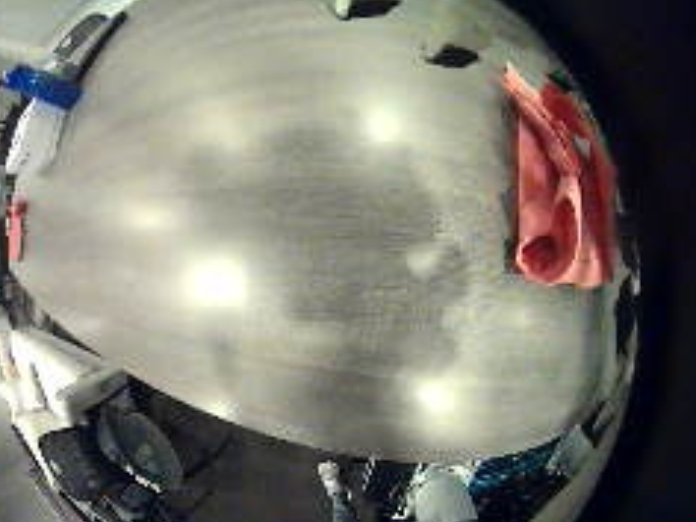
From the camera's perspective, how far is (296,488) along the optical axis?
0.926 m

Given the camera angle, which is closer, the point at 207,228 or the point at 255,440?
the point at 207,228

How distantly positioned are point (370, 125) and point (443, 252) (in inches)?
5.35

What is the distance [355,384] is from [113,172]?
0.430 metres

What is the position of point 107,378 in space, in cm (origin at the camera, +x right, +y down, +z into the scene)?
(-121.2, 62.1, 57.0)

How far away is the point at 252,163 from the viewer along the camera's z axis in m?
0.205

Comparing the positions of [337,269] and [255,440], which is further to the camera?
[255,440]

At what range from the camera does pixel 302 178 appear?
20.7 cm

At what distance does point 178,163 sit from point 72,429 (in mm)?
1180

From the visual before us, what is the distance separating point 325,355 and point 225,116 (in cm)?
28.2

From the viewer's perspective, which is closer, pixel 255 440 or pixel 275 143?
pixel 275 143

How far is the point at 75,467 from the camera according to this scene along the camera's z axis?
137mm

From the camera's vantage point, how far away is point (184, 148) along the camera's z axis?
20.2 centimetres

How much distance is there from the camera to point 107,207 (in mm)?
189

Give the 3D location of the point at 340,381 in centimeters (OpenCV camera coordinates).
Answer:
(0.0, 11.5, 20.0)

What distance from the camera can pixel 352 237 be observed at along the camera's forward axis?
0.680 ft

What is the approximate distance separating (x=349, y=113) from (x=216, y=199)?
16.3cm

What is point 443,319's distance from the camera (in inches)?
8.27

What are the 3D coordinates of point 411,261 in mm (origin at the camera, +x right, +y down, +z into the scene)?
(57, -1, 210)

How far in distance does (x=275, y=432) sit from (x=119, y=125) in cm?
51.0

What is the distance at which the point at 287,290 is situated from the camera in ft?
0.658
